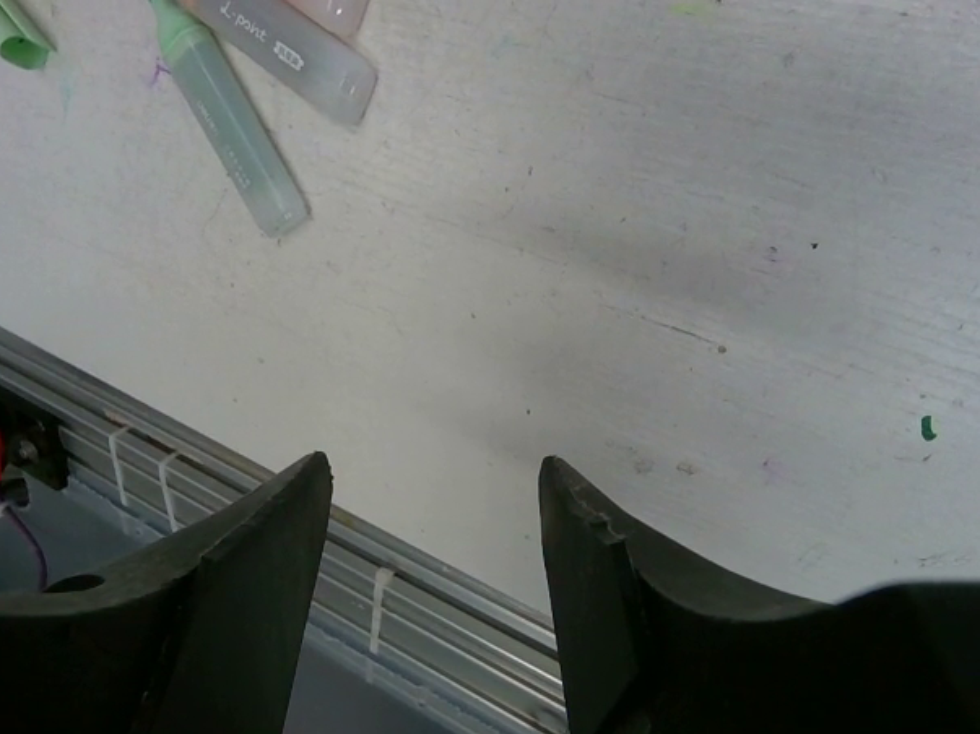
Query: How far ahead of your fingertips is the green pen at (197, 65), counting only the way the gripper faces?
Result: About 16.7 cm along the axis.
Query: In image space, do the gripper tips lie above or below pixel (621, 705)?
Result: In the image, the gripper tips are above pixel (621, 705).
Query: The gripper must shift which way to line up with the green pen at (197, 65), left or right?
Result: From what I can see, left.
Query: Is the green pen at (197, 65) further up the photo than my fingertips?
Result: Yes.
